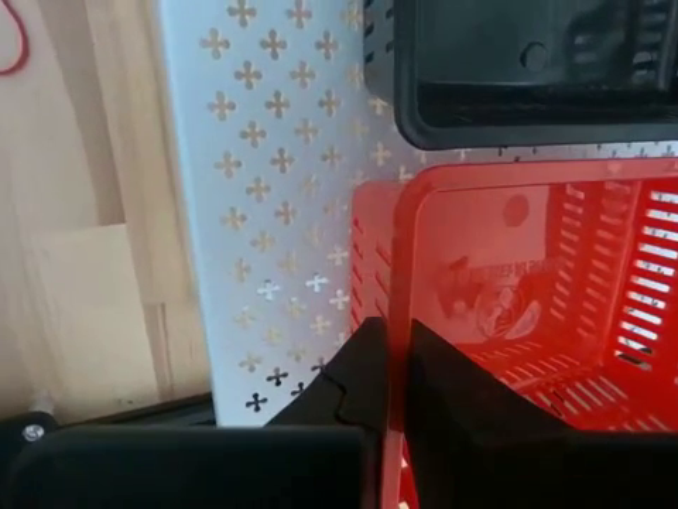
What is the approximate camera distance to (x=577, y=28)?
6.34 inches

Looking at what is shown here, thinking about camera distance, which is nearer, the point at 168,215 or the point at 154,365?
the point at 168,215

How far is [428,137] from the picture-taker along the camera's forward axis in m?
0.092

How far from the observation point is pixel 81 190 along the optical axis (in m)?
0.244

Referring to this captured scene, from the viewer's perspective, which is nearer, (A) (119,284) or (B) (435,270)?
(B) (435,270)

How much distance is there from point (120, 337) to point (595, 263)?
25.2 cm

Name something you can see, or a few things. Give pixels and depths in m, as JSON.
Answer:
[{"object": "red basket", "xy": [586, 283], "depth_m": 0.189}]

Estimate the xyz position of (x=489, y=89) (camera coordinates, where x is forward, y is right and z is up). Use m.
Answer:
(0.155, 0.052, 0.056)

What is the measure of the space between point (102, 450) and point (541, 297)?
0.602 ft

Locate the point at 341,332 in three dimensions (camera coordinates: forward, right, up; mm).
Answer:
(160, 1, -27)

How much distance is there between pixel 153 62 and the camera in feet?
0.784

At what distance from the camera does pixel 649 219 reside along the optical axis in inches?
6.94

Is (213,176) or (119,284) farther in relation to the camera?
(119,284)

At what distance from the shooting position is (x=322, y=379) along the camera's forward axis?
0.073 metres

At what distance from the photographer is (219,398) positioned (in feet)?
0.500

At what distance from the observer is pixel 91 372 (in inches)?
10.64

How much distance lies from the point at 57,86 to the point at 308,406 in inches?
9.28

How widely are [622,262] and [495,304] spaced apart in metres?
0.057
